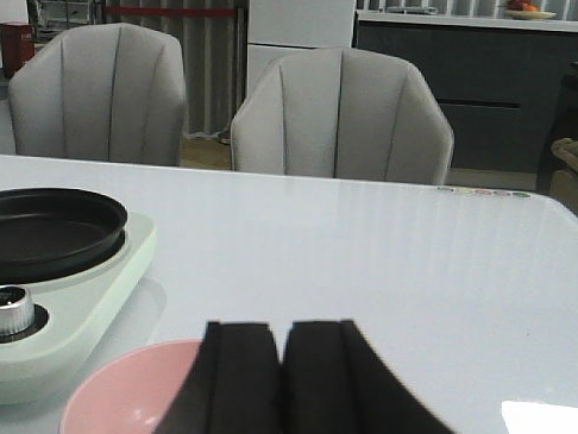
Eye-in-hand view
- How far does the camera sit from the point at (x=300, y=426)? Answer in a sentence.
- Judging by eye, the point at (x=300, y=426) is 0.087 metres from the camera.
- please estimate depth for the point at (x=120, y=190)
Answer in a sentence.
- The distance between the lens and the point at (x=120, y=190) is 0.812 metres.
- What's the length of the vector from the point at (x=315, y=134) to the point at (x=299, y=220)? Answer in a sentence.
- distance from the point at (x=315, y=134) to the point at (x=299, y=220) is roughly 0.631 metres
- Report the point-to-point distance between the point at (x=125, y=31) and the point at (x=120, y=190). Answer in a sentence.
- The Euclidean distance from the point at (x=125, y=31) to the point at (x=120, y=190) measures 0.979 metres.
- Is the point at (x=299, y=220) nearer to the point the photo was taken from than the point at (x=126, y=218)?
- nope
